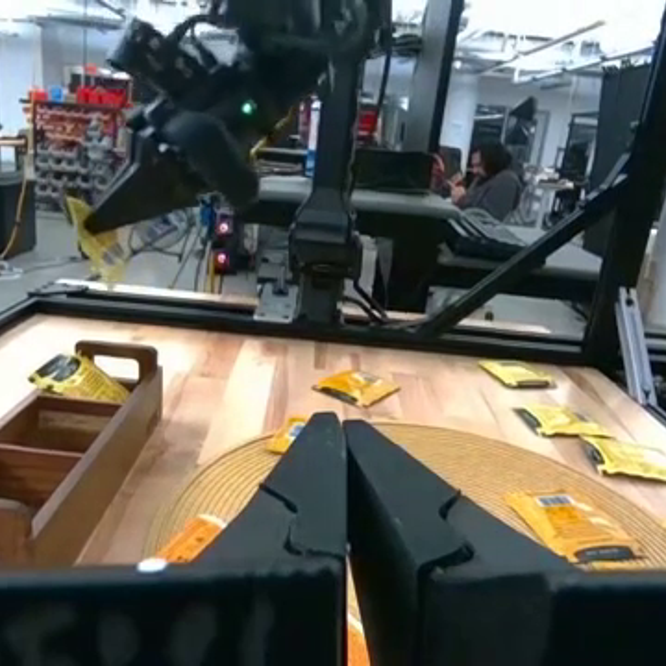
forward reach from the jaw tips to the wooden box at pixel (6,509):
6.1 in
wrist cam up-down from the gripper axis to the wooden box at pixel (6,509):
Down by 5.0 in
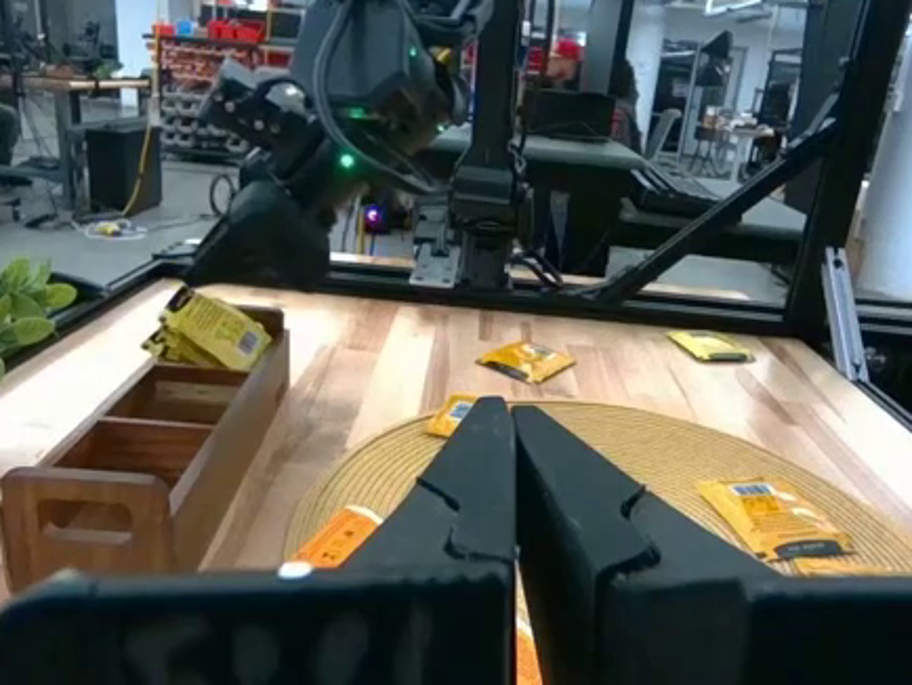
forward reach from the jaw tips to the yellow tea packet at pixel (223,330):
13.8 in
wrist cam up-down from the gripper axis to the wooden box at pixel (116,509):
Down by 5.1 in
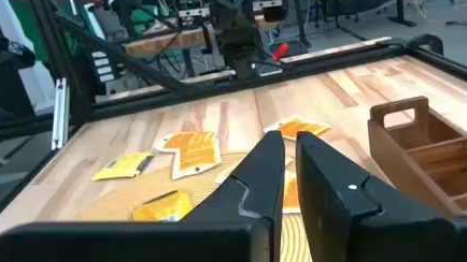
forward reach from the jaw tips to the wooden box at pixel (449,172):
8.1 in
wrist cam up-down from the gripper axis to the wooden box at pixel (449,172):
Down by 5.7 in
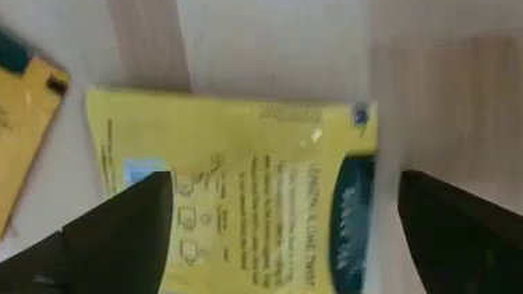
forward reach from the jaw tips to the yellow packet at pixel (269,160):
0.3 in
